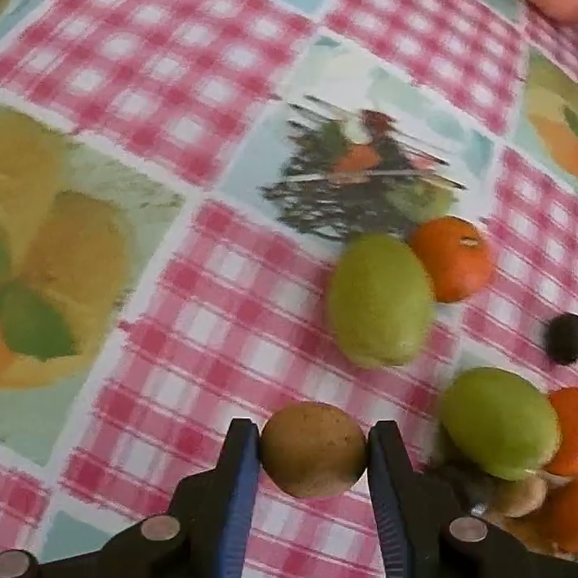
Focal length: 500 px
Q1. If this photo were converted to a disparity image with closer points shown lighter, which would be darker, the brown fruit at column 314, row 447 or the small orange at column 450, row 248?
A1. The small orange.

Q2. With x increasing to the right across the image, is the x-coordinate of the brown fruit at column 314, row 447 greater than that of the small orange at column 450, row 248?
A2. No.

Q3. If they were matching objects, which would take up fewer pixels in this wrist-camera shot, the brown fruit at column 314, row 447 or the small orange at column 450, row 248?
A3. The small orange.

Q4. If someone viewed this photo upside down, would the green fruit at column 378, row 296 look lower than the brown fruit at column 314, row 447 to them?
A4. Yes.

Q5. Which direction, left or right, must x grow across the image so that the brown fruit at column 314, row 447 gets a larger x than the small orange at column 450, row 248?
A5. Left.

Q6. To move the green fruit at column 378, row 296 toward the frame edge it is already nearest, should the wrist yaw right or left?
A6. Left.

